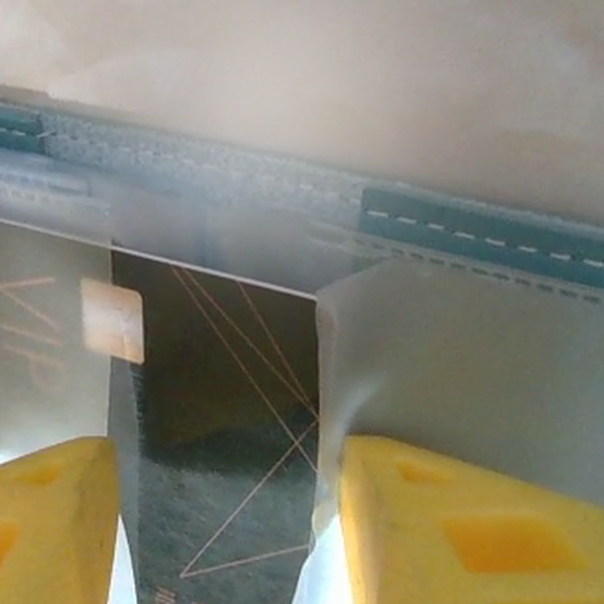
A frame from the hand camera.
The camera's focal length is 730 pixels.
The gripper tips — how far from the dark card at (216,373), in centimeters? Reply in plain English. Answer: From the fingertips, the distance to the dark card at (216,373) comes to 1.3 cm.
